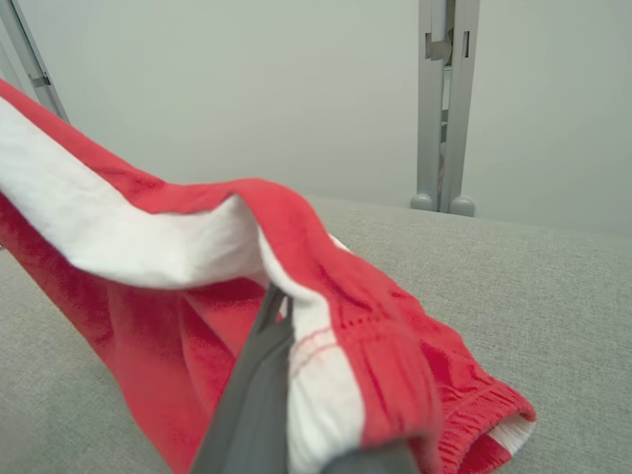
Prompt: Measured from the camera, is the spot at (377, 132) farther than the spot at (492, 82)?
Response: Yes.

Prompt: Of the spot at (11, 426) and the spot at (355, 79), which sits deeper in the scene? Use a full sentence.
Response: Of the spot at (11, 426) and the spot at (355, 79), the camera is farther from the spot at (355, 79).

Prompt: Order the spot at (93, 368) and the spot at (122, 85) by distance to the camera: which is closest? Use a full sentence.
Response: When the spot at (93, 368) and the spot at (122, 85) are compared by distance to the camera, the closer is the spot at (93, 368).

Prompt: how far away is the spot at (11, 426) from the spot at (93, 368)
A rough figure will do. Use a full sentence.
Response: From the spot at (93, 368) to the spot at (11, 426) it is 6 cm.

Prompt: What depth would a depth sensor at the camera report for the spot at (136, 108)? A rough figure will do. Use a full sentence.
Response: The z-distance from the camera to the spot at (136, 108) is 93 cm.

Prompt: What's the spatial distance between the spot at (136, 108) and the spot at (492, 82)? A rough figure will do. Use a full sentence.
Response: The segment joining the spot at (136, 108) and the spot at (492, 82) has a length of 77 cm.

